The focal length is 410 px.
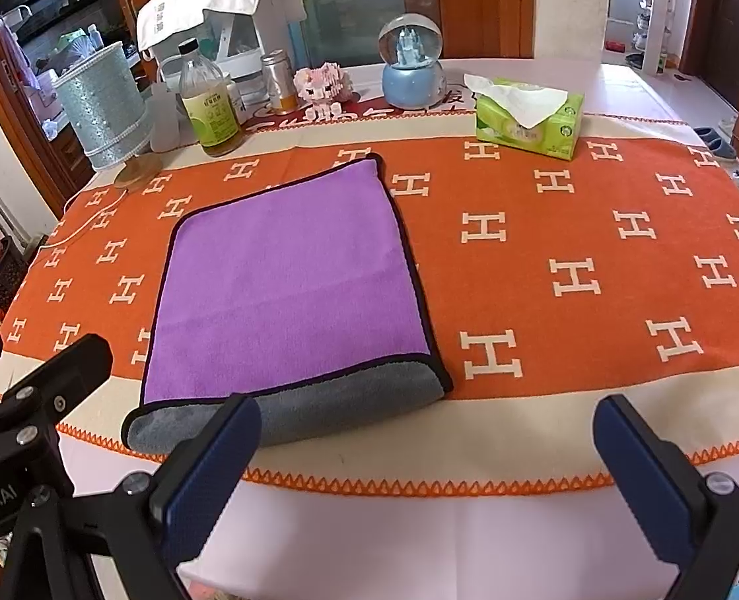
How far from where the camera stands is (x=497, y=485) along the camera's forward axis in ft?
0.852

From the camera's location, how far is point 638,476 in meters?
0.077

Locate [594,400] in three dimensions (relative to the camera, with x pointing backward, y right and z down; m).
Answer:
(-0.279, 0.175, 0.083)

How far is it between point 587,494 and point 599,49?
2.795ft

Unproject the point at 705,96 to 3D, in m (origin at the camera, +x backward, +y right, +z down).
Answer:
(-1.859, 2.360, -1.467)

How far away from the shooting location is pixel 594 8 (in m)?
0.561

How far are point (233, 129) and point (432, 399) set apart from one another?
0.530m

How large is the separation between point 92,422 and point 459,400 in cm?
38.3

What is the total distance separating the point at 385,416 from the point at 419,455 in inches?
1.59

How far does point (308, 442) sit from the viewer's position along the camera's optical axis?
309 mm

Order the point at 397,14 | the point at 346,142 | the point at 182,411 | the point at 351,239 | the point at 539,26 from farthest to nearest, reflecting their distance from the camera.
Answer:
1. the point at 397,14
2. the point at 539,26
3. the point at 346,142
4. the point at 351,239
5. the point at 182,411

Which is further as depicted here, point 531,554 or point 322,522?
point 322,522

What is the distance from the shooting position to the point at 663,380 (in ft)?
0.881

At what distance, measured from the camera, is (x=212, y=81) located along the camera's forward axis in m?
0.518

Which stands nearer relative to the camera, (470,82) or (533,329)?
(533,329)

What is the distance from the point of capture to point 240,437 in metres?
0.107

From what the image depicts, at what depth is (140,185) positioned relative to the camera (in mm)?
606

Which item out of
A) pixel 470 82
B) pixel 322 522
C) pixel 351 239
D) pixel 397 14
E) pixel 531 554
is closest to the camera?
pixel 531 554

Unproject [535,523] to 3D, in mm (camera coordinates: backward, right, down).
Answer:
(-237, 111, 161)

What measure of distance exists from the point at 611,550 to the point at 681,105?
2.804 metres

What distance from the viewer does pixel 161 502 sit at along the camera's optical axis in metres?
0.071

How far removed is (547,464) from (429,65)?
557 millimetres

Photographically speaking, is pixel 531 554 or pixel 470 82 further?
pixel 470 82
